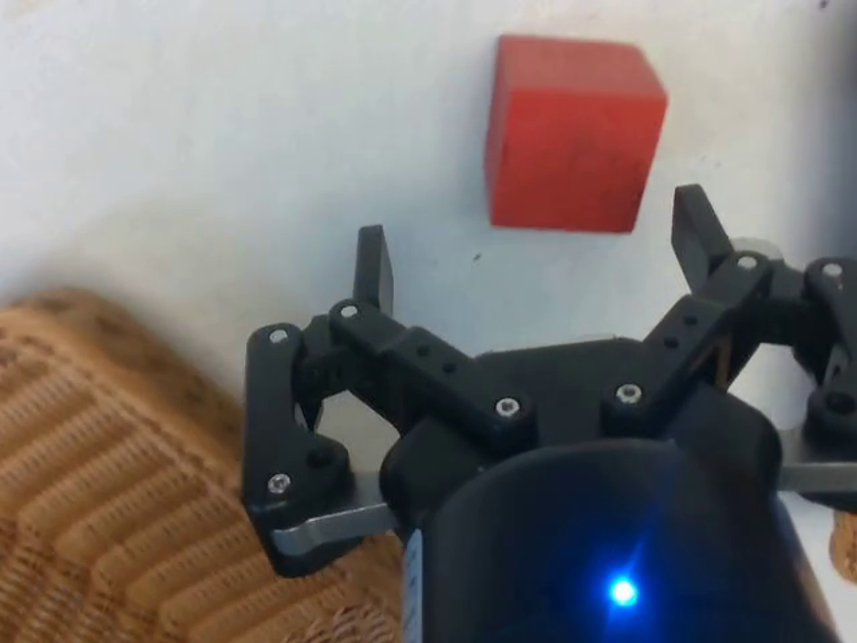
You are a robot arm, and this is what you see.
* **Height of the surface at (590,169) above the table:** 5.0 centimetres.
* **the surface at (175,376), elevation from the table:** 1.7 centimetres.
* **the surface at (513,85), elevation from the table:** 4.9 centimetres.
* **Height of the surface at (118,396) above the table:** 6.3 centimetres.
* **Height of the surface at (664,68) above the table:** 0.0 centimetres.
